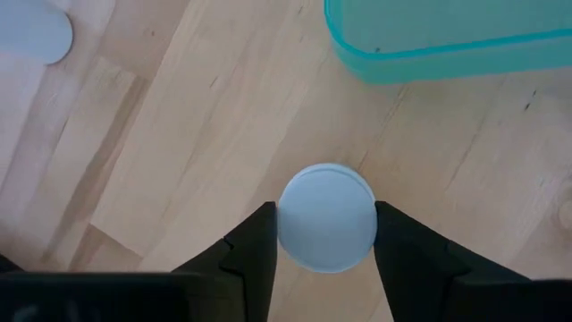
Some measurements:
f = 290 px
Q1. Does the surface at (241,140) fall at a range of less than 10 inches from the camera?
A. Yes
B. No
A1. A

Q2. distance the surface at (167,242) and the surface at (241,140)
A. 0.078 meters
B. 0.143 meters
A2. A

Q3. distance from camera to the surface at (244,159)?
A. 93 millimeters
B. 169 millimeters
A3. B

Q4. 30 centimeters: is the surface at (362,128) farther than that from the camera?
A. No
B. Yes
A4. A

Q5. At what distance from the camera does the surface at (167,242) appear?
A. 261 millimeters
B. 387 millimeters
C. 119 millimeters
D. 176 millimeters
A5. D

